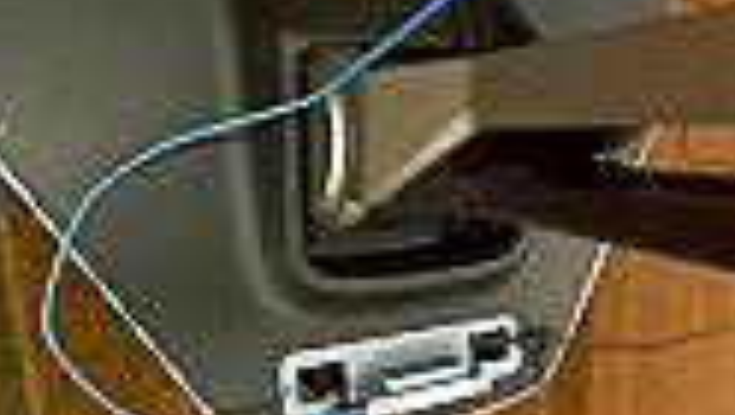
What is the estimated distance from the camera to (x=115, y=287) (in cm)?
36.5

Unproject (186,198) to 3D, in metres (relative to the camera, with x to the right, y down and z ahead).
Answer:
(-0.130, -0.006, 0.377)

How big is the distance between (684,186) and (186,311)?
318mm

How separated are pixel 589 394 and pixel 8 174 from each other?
3.658 feet

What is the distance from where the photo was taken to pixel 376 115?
0.964 feet

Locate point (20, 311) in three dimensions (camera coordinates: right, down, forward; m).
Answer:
(-0.434, 0.130, 0.638)

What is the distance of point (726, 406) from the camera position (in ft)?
4.22

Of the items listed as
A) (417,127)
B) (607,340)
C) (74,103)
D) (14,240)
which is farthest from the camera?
(607,340)

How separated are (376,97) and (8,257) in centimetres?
56.6

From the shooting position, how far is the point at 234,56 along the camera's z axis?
37.1 centimetres

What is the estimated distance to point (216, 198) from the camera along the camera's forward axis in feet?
1.26

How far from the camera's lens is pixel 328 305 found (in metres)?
0.42

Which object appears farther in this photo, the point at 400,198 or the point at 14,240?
the point at 14,240

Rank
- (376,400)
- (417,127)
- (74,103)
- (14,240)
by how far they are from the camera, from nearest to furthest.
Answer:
(417,127)
(74,103)
(376,400)
(14,240)

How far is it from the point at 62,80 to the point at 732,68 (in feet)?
1.15

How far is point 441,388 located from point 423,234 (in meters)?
0.13

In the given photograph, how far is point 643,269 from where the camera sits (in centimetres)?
112.3

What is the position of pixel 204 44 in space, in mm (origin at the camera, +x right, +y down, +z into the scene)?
(-112, -111, 366)

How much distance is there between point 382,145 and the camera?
29.2 centimetres

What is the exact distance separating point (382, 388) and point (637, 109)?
1.058 ft

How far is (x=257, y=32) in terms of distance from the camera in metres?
0.38

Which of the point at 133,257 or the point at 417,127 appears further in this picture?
the point at 133,257

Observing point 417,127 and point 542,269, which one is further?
point 542,269
